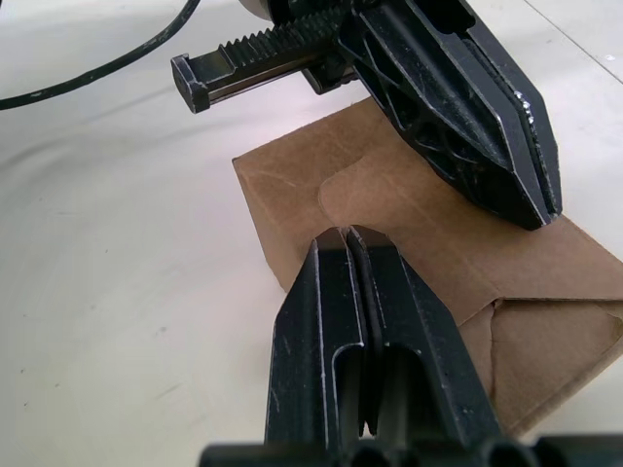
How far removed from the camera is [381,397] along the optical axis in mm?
63

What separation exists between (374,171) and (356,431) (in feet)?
0.25

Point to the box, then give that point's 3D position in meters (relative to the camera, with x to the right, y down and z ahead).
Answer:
[468, 263], at (0.040, 0.008, 0.096)

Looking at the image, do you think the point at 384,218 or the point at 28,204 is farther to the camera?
the point at 28,204

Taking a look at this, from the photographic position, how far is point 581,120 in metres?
0.20

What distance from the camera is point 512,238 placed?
97 mm

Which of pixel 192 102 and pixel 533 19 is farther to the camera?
pixel 533 19

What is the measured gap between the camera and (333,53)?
112 mm

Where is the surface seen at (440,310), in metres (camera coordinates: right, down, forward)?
(0.023, 0.015, 0.069)

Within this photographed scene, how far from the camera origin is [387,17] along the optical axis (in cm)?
9.7

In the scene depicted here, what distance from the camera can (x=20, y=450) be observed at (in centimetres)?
12.7

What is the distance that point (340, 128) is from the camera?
0.12 meters

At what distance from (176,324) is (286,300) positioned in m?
0.09

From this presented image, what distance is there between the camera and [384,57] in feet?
0.32

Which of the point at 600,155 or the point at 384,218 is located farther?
the point at 600,155

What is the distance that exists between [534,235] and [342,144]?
0.06m

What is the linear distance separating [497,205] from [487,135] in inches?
0.79

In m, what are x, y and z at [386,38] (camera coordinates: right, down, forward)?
(0.019, -0.048, 0.096)
